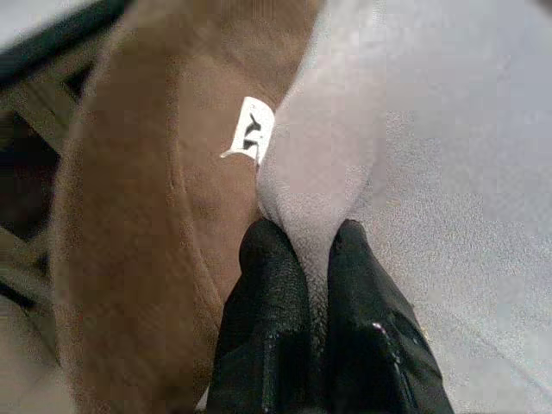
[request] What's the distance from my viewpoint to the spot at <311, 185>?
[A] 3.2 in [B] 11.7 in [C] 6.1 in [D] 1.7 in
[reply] A
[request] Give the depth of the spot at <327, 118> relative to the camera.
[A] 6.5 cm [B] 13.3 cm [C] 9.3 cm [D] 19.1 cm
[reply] C
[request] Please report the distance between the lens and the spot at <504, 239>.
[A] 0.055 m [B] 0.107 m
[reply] B
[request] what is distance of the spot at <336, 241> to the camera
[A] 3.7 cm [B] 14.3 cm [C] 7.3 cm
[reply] C
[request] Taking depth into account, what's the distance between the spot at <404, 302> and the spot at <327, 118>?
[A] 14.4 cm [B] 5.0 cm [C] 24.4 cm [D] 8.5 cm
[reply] B
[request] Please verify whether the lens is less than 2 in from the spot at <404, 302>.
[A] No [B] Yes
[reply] A
